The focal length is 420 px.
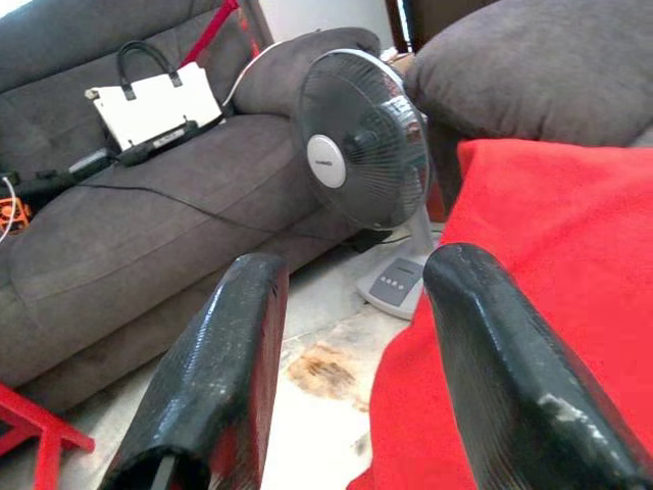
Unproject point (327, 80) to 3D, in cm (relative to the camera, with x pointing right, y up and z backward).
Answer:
(-0.2, 28.0, -70.9)

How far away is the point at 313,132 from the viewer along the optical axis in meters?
0.75

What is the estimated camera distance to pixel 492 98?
444 millimetres

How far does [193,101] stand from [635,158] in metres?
1.02

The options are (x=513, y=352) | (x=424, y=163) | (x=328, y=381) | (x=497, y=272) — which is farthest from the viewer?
(x=328, y=381)

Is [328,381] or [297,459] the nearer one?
[297,459]

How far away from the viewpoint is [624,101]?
41.6 centimetres

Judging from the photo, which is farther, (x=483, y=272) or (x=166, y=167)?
(x=166, y=167)

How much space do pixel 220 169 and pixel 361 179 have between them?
33.1 cm

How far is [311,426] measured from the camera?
2.540 ft

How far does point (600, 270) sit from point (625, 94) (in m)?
0.22

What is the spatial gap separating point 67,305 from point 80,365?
159mm

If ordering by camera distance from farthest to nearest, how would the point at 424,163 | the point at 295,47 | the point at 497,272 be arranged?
the point at 295,47, the point at 424,163, the point at 497,272

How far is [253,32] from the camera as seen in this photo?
128.0cm

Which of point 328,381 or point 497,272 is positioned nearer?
point 497,272

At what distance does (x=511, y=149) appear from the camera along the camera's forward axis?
419 mm

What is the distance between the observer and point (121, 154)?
95.6 cm

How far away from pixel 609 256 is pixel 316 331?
0.72m

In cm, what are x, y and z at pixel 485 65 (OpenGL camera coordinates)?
(17.2, 19.4, -45.1)

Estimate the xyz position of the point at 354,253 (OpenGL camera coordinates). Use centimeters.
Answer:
(7.5, -2.9, -117.5)

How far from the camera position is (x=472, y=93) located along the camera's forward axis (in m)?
0.46

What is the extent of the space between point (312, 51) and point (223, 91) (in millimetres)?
439

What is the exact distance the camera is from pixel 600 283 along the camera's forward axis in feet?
1.05
